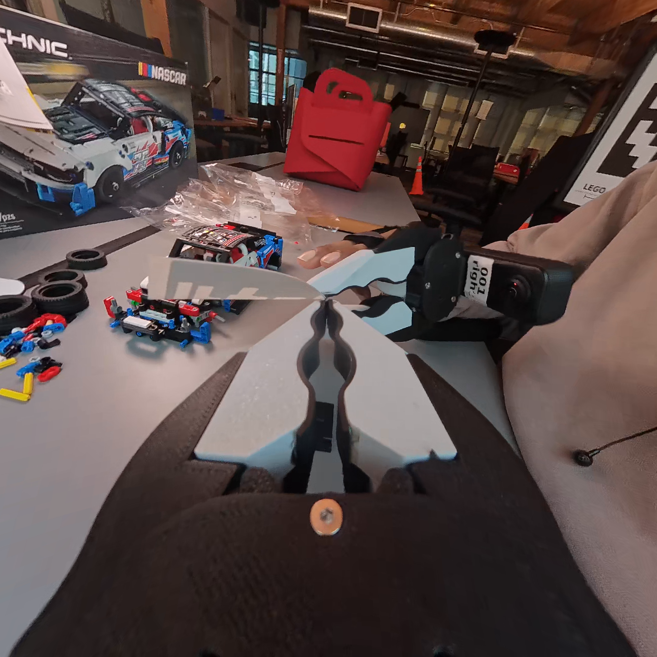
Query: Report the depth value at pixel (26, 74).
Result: 0.366 meters
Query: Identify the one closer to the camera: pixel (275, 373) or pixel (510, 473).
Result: pixel (510, 473)
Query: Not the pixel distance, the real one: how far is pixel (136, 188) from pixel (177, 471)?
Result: 0.661 meters
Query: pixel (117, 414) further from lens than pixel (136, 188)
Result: no
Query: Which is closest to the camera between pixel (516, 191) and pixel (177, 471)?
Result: pixel (177, 471)
